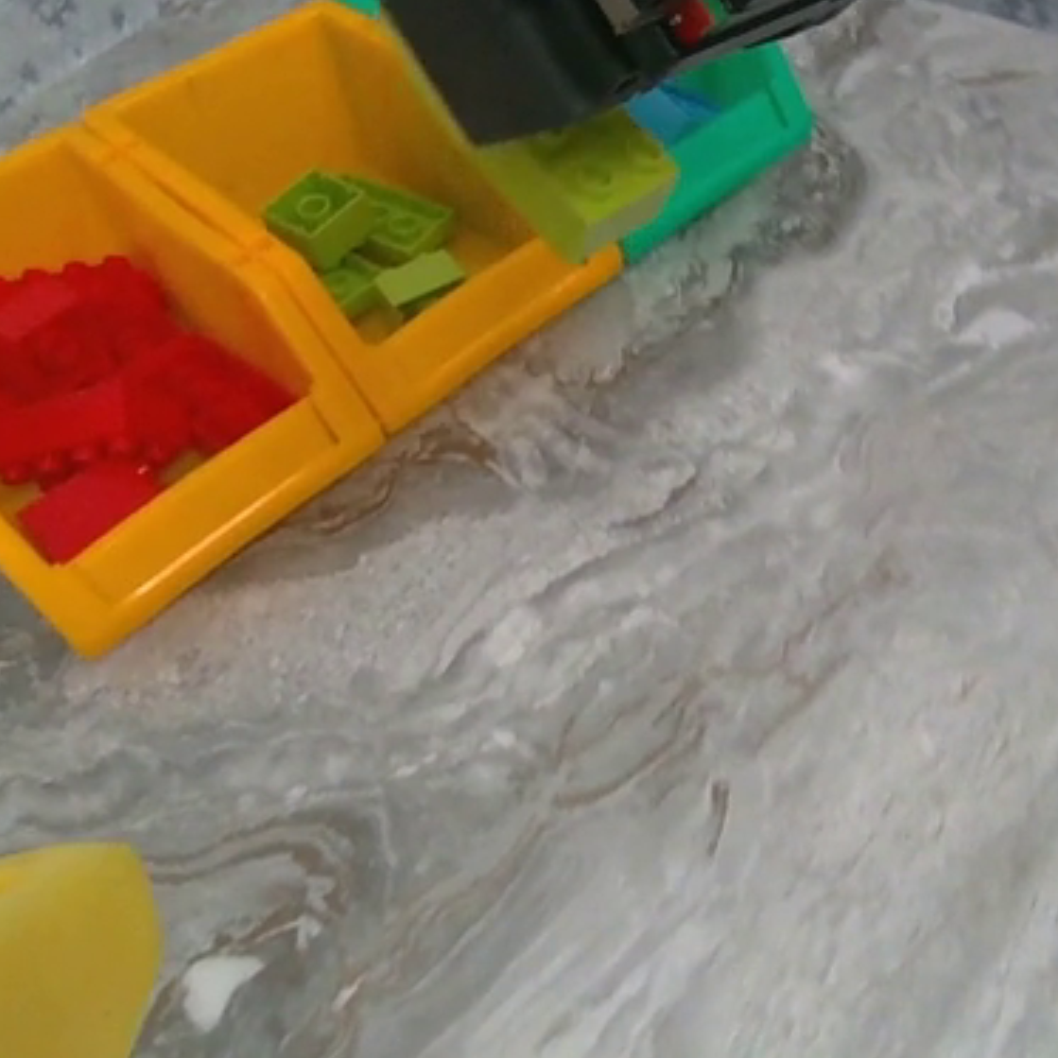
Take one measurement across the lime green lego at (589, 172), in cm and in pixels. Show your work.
Real span ≈ 3.7 cm
Opposite edges: (520, 212), (653, 136)
Span in the image = √((653 - 520)² + (212 - 136)²) = 153 px
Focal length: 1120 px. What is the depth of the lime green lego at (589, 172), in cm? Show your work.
Depth = focal length × real span / span in the image = 1120 × 3.7 / 153 = 27.1 cm
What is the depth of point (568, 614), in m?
0.38
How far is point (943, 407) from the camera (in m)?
0.43
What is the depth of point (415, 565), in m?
0.39
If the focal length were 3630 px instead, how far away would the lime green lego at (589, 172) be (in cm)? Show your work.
Depth = focal length × real span / span in the image = 3630 × 3.7 / 153 = 87.8 cm
